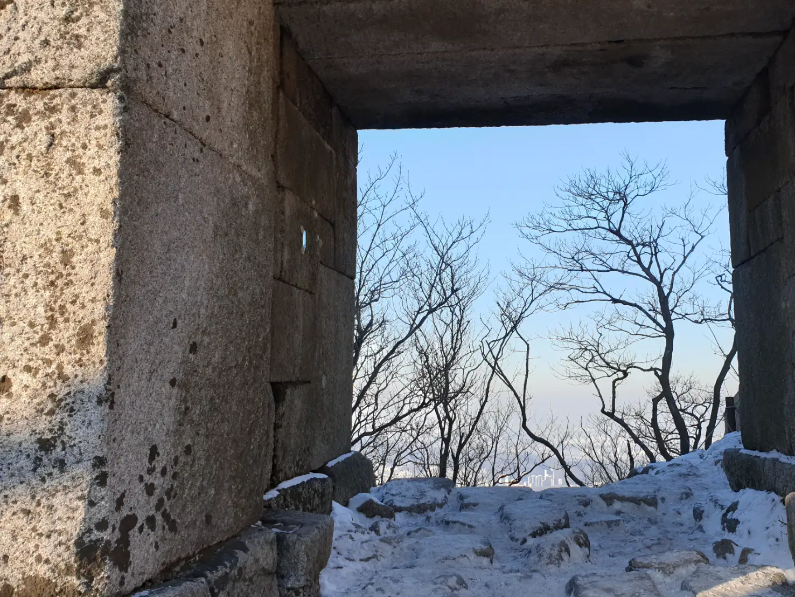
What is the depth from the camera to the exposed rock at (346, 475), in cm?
363.7
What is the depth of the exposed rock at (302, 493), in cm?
294.5
